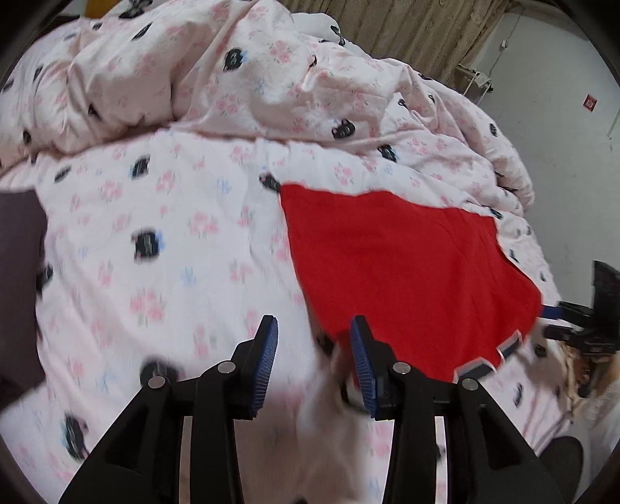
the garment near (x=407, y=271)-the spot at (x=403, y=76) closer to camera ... the garment near (x=407, y=271)
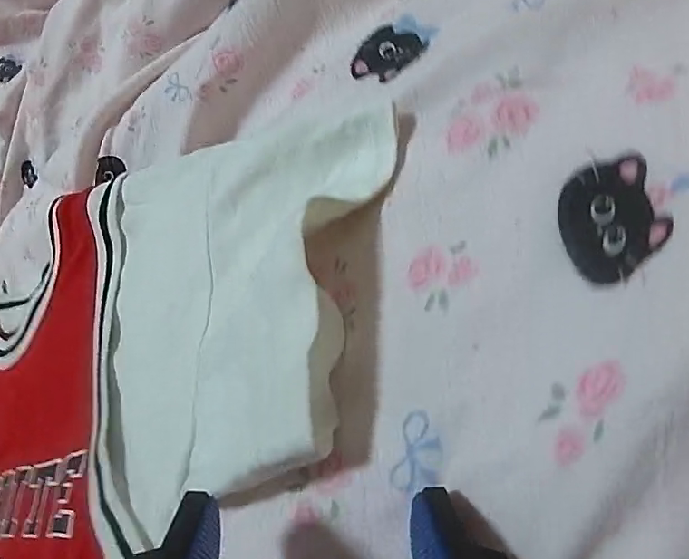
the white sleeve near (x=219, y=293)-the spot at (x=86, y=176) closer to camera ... the white sleeve near (x=219, y=293)
